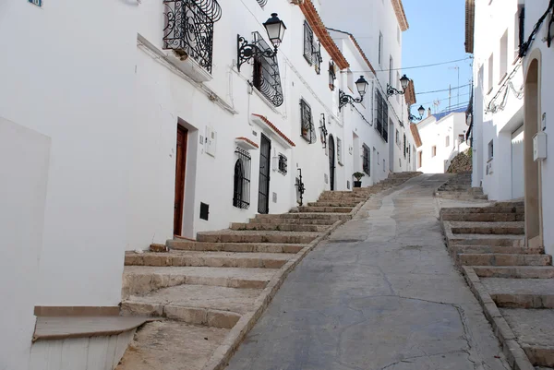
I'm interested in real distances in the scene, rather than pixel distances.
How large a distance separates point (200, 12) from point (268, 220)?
15.4 ft

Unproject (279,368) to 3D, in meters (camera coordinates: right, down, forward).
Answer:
(0.02, 1.46, 4.93)

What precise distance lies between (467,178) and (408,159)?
17.7m

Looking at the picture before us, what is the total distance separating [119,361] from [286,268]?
2943 mm

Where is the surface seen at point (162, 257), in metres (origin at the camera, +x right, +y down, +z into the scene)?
(-1.55, 0.98, 8.36)

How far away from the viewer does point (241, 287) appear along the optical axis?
7.27m

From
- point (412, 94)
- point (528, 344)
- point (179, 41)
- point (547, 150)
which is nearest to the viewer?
point (528, 344)

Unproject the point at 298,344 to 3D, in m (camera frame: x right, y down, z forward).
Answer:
(0.19, 1.39, 5.39)

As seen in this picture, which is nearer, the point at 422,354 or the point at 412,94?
the point at 422,354

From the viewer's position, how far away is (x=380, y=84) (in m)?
28.5

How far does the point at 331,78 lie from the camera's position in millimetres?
20812

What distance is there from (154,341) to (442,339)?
254 centimetres

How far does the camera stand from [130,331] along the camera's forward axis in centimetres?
550

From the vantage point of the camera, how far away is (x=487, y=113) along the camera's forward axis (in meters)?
16.0

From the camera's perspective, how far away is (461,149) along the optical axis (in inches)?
1640

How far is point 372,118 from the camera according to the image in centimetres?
2669

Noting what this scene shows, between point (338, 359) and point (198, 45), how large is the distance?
6.54m

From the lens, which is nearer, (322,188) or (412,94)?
(322,188)

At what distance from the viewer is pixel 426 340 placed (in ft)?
17.5

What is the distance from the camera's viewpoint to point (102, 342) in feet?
16.2

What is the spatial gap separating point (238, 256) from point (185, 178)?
225 centimetres

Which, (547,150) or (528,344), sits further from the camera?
(547,150)

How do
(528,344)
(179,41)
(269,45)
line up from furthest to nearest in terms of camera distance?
(269,45), (179,41), (528,344)
